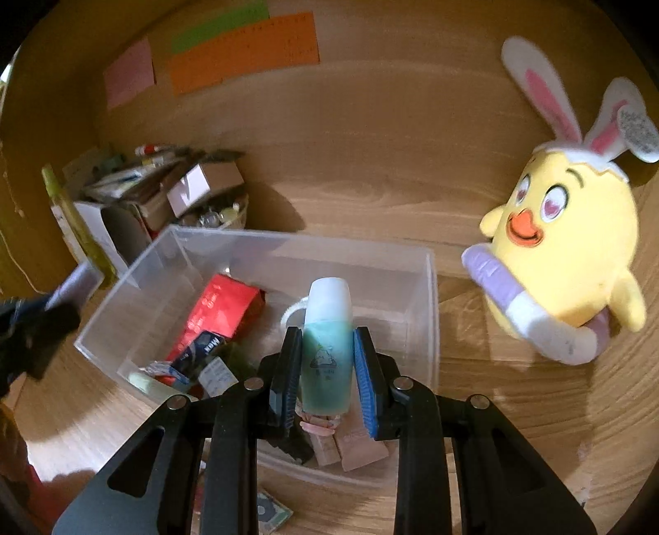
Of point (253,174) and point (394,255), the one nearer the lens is point (394,255).
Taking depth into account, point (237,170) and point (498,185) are 31.7 centimeters apart.
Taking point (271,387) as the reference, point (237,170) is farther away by 22.2 centimeters.
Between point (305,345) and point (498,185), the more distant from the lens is point (498,185).
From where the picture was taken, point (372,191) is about 27.9 centimeters away.
